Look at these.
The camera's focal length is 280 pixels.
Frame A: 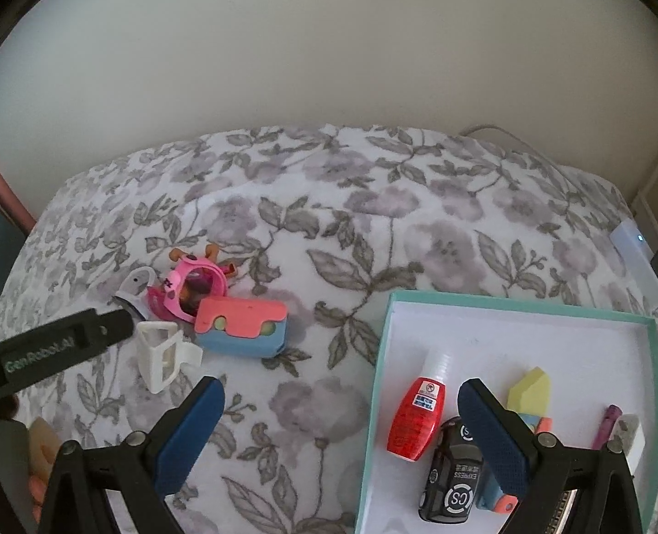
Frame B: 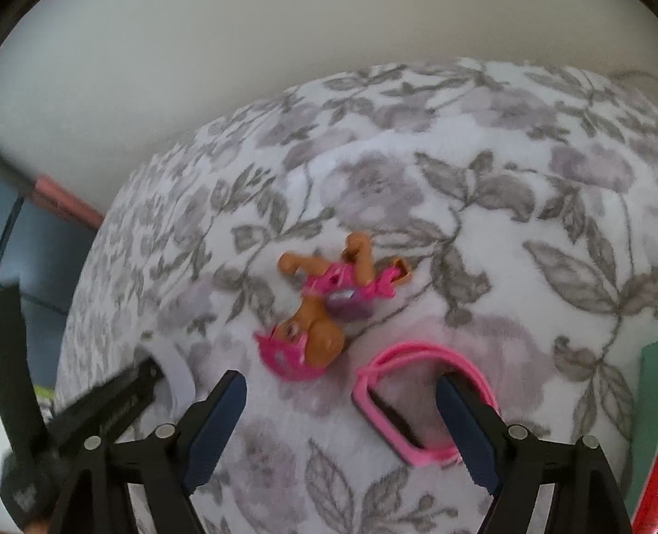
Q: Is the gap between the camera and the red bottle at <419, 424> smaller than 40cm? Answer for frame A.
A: yes
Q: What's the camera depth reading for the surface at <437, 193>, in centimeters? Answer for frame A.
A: 26.8cm
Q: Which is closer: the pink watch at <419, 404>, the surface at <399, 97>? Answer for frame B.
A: the pink watch at <419, 404>
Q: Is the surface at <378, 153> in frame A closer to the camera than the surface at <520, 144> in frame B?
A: no
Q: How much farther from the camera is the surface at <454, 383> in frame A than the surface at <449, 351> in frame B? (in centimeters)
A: 6.3cm
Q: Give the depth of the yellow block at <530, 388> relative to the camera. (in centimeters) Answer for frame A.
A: 14.3cm
